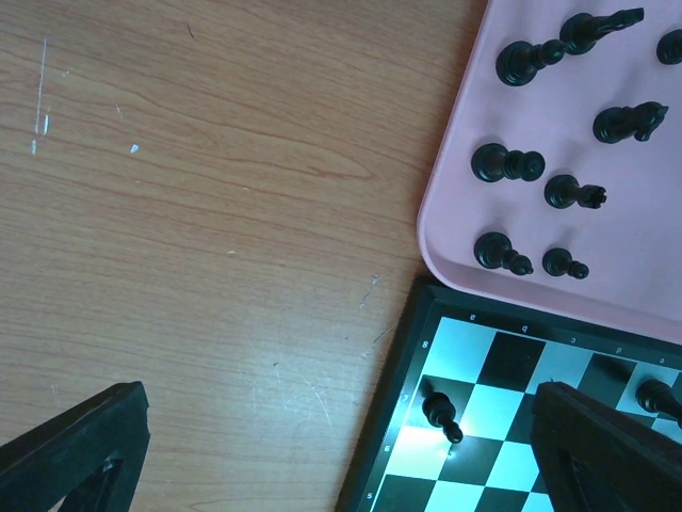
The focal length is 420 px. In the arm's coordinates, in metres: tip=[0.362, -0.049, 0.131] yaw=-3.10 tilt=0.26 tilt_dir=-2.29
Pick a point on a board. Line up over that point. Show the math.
Board: pixel (482, 351)
Where the gripper would land: (296, 271)
Gap right in the picture ~ 0.095 m
Gap up in the picture ~ -0.045 m
Picture right, in the arm's axes = (cos(yaw), sin(yaw)) = (cos(-3.10), sin(-3.10)) = (-0.999, -0.042)
Picture up, in the arm's axes = (-sin(yaw), cos(yaw)) = (0.042, -0.999)
Move = gap right * picture right + gap up * picture up = 0.095 * (-0.999, -0.042) + (-0.045) * (0.042, -0.999) = (-0.097, 0.041) m
Target = tip + move = (0.362, -0.049) + (-0.097, 0.041) = (0.265, -0.008) m
Length of the move = sqrt((-0.097)**2 + 0.041**2) = 0.105 m
Lined up already (within 0.02 m)? 0.105 >= 0.02, so no
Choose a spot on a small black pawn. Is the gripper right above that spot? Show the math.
Small black pawn: pixel (493, 251)
Where the gripper would land: (296, 271)
Gap right in the picture ~ 0.099 m
Gap up in the picture ~ 0.009 m
Picture right, in the arm's axes = (cos(yaw), sin(yaw)) = (cos(-3.10), sin(-3.10)) = (-0.999, -0.042)
Picture up, in the arm's axes = (-sin(yaw), cos(yaw)) = (0.042, -0.999)
Move = gap right * picture right + gap up * picture up = 0.099 * (-0.999, -0.042) + 0.009 * (0.042, -0.999) = (-0.099, -0.013) m
Target = tip + move = (0.362, -0.049) + (-0.099, -0.013) = (0.263, -0.062) m
Length of the move = sqrt((-0.099)**2 + (-0.013)**2) = 0.100 m
Lined up (within 0.02 m)? 0.100 >= 0.02, so no
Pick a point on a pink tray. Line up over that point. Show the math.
Pink tray: pixel (629, 240)
Where the gripper would land: (296, 271)
Gap right in the picture ~ 0.188 m
Gap up in the picture ~ 0.009 m
Picture right, in the arm's axes = (cos(yaw), sin(yaw)) = (cos(-3.10), sin(-3.10)) = (-0.999, -0.042)
Picture up, in the arm's axes = (-sin(yaw), cos(yaw)) = (0.042, -0.999)
Move = gap right * picture right + gap up * picture up = 0.188 * (-0.999, -0.042) + 0.009 * (0.042, -0.999) = (-0.187, -0.017) m
Target = tip + move = (0.362, -0.049) + (-0.187, -0.017) = (0.175, -0.066) m
Length of the move = sqrt((-0.187)**2 + (-0.017)**2) = 0.188 m
Lined up already (within 0.02 m)? 0.188 >= 0.02, so no
